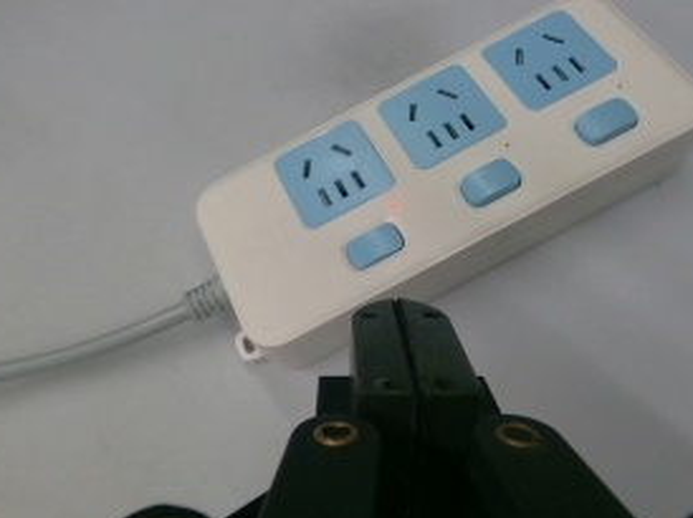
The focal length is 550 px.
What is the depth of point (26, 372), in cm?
21.2
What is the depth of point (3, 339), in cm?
23.1
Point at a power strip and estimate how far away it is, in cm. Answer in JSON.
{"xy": [550, 120], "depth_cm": 18.0}
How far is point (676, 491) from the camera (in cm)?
15.7
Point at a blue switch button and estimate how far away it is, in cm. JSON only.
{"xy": [608, 120], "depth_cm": 17.3}
